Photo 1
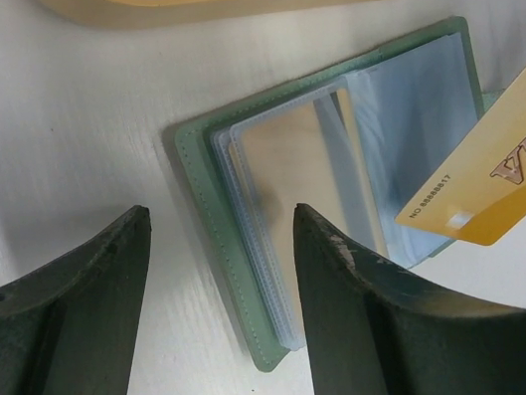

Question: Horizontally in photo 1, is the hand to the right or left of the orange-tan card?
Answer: left

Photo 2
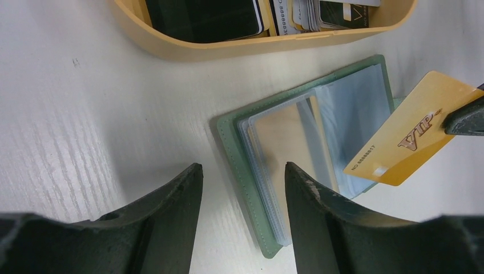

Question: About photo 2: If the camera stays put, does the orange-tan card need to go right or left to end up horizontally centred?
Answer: left

